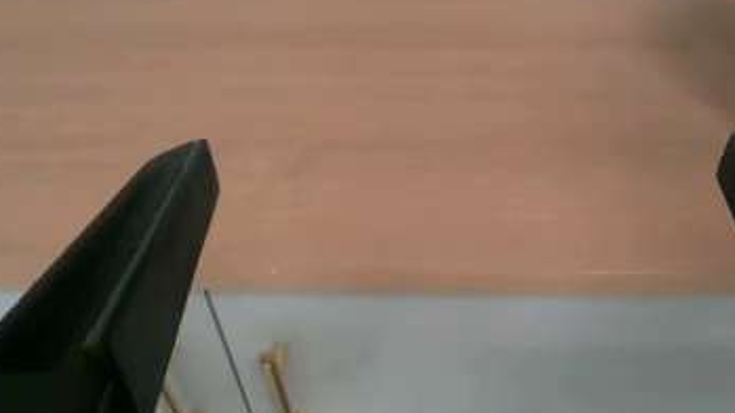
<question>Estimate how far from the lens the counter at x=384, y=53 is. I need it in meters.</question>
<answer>Roughly 0.564 meters from the viewpoint.</answer>
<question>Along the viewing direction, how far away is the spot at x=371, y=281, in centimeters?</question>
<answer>39.1 centimeters from the camera.</answer>
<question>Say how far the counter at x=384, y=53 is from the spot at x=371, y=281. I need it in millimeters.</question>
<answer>Approximately 242 millimeters.</answer>
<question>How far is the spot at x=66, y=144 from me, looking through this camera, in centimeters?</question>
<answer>The spot at x=66, y=144 sits about 49.3 centimeters away.</answer>
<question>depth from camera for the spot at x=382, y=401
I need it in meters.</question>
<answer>Somewhere near 0.517 meters.</answer>
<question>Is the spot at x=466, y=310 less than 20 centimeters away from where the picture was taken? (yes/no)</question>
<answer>no</answer>
